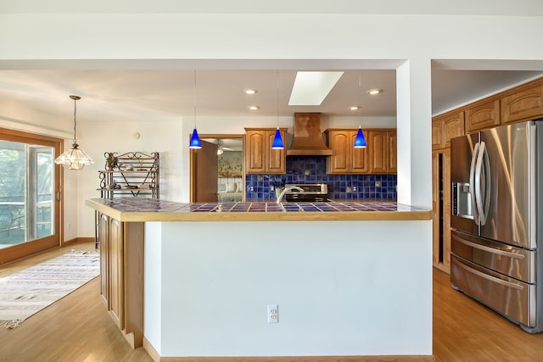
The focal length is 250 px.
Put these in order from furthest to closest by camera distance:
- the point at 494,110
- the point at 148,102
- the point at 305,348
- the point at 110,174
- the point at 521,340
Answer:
the point at 110,174, the point at 148,102, the point at 494,110, the point at 521,340, the point at 305,348

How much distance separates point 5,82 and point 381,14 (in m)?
4.02

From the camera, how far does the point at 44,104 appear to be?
12.3ft

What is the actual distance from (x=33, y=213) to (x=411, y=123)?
5521 millimetres

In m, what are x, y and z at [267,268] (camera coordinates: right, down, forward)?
(-0.03, 0.59, 1.68)

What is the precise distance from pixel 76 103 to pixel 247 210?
3.64m

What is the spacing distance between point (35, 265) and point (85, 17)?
11.9 ft

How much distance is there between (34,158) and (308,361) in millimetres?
5085

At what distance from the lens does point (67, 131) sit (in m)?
4.54

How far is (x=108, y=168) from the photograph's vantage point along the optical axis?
461 centimetres

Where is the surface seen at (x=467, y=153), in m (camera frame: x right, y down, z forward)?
(2.05, -0.29, 2.62)

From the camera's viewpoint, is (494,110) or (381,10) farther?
(494,110)

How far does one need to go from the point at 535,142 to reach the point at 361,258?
1.81 meters

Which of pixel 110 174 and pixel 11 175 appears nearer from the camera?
pixel 11 175

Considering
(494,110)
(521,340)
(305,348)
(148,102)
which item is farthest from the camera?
(148,102)

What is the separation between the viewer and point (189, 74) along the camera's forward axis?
2596 millimetres

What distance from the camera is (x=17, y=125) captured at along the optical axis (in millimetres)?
3672

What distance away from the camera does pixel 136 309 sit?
5.96 feet

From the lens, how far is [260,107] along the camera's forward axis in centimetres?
378

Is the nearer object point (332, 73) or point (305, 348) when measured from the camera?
point (305, 348)

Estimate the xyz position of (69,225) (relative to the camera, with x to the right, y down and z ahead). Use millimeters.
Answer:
(-3830, 855, 4746)

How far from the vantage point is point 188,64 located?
181 centimetres

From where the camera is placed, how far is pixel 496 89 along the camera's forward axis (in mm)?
2809
